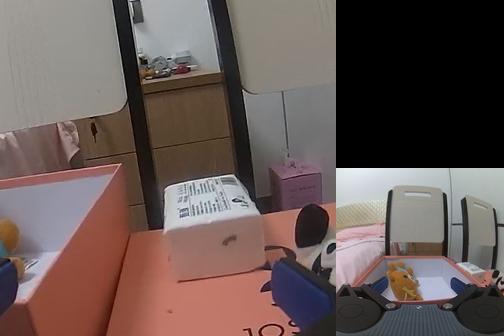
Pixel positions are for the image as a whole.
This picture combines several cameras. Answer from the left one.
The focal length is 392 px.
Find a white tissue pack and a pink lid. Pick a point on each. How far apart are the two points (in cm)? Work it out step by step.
White tissue pack: pixel (215, 234), depth ≈ 33.6 cm
Pink lid: pixel (206, 323), depth ≈ 28.2 cm
Difference across the image ≈ 6.3 cm
Depth difference = 33.6 − 28.2 = 5.4 cm
Distance = √(difference across the image² + depth difference²) = √(6.3² + 5.4²) = 8.3 cm
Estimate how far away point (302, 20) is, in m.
0.494
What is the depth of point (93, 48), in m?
0.534
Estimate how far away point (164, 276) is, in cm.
37.0
